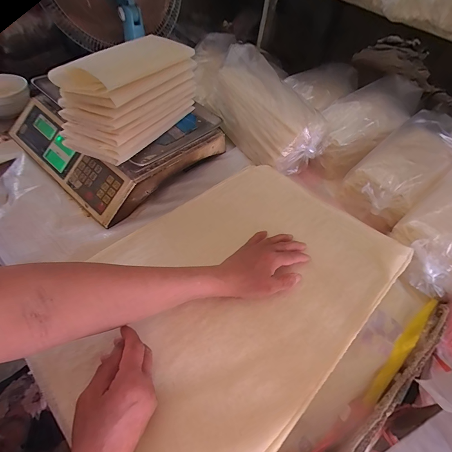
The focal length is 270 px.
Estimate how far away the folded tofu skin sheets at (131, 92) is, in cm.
49.7
